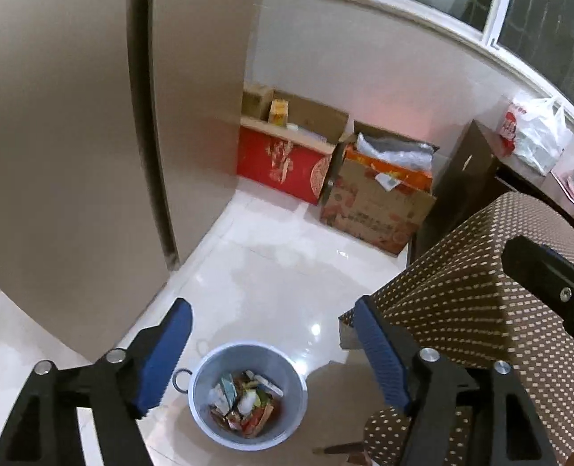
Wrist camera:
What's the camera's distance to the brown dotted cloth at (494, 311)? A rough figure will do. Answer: 0.19 metres.
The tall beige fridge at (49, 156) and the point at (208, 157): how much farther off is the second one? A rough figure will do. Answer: 0.54 metres.
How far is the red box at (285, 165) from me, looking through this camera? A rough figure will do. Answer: 1.21 metres.
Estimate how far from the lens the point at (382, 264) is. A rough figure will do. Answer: 1.14 metres.
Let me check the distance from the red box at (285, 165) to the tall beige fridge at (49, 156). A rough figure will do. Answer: 1.00 metres.
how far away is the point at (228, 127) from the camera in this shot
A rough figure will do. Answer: 0.90 metres.
